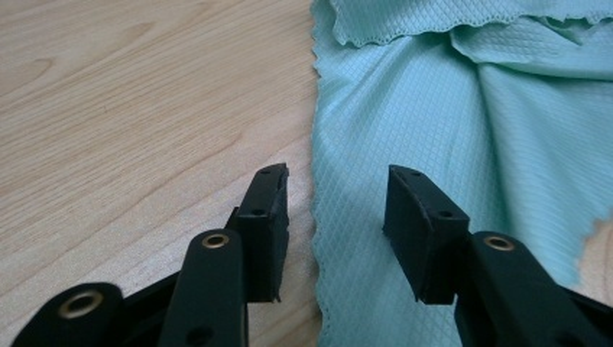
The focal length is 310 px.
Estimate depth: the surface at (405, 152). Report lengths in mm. Roughly 110 mm.
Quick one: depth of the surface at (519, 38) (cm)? Roughly 14.7 cm.
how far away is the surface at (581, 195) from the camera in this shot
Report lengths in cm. Roughly 10.1 cm.
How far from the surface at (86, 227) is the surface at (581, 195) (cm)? Roughly 16.6 cm.
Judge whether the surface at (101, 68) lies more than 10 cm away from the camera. Yes.
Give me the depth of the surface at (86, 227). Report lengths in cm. Roughly 10.7 cm.
